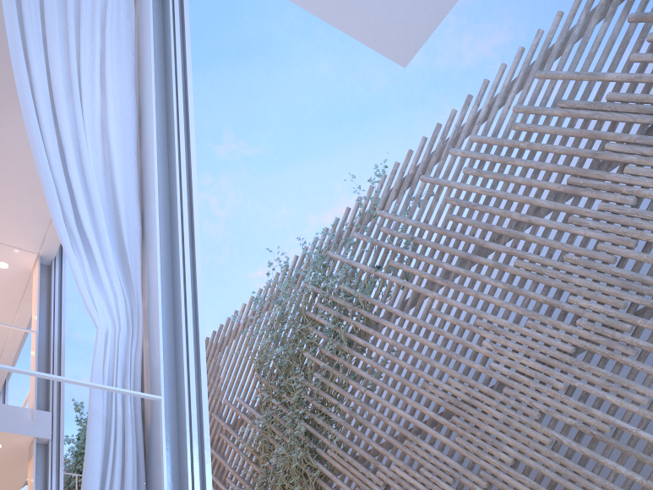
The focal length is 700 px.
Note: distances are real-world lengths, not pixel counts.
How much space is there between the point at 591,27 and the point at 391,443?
217cm

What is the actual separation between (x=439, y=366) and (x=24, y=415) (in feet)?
7.45

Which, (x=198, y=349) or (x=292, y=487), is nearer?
(x=198, y=349)

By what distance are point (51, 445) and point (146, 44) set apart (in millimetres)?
2004

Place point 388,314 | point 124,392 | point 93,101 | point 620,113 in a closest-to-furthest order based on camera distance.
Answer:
point 124,392, point 93,101, point 620,113, point 388,314

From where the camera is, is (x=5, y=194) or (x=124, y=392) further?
(x=5, y=194)

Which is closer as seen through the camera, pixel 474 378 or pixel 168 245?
pixel 168 245

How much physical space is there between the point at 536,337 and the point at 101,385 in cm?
211

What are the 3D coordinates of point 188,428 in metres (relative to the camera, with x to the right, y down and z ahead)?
(-0.43, 0.53, 2.13)

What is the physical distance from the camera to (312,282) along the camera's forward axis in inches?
200

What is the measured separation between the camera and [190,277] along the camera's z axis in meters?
2.50

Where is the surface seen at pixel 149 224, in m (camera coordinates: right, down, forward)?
(-0.60, -0.06, 2.61)

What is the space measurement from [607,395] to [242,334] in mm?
3056

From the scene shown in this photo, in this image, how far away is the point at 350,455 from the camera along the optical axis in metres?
4.13

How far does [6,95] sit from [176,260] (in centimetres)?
159

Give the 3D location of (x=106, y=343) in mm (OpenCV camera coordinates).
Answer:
(-713, 293, 2316)

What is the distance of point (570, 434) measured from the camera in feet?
14.4

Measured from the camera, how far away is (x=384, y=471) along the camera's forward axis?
12.4 ft

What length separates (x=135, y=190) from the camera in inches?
107

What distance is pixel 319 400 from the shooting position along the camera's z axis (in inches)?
178

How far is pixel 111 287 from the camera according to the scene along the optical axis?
2446 mm

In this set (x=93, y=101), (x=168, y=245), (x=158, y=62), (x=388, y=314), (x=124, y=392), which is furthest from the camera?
(x=388, y=314)

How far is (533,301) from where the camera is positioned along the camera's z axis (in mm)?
5088
